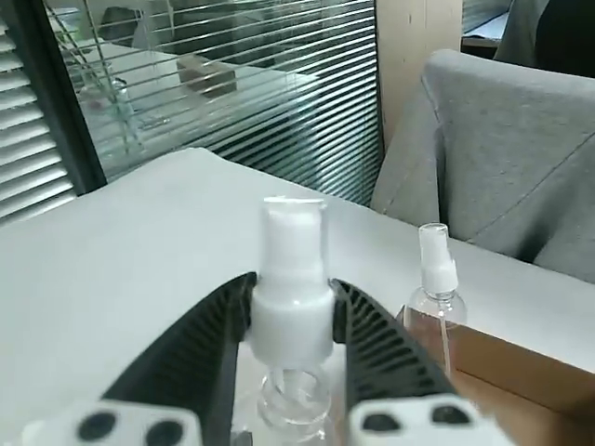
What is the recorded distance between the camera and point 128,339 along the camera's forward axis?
0.414 m

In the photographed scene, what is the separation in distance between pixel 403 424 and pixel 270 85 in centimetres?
94.6

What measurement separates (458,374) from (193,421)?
341 millimetres

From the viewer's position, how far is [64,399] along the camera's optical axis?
359mm

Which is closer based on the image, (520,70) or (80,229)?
(520,70)

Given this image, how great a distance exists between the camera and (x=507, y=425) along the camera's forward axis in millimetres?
325

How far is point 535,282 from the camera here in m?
0.466

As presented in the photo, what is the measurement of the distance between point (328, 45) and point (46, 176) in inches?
28.34

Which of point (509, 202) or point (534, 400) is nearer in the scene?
point (534, 400)

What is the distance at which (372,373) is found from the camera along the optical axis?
89 millimetres

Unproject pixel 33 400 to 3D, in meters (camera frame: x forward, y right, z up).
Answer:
(0.360, -0.234, -0.153)

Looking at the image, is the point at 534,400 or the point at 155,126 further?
the point at 155,126

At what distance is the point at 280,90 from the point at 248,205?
0.461 m

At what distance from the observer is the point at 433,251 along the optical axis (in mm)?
288

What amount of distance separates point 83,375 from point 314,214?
0.356 metres

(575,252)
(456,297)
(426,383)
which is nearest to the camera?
(426,383)

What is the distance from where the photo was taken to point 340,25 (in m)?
1.054

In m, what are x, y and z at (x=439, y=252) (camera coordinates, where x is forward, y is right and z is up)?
(0.288, 0.092, -0.020)

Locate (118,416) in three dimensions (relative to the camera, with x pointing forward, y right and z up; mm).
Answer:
(72, -32, -33)

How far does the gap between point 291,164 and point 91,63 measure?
20.83 inches

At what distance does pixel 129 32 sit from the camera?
66.9 centimetres

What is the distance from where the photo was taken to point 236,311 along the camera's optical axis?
0.377 feet

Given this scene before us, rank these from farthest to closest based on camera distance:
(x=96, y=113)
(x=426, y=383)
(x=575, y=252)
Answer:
(x=96, y=113), (x=575, y=252), (x=426, y=383)
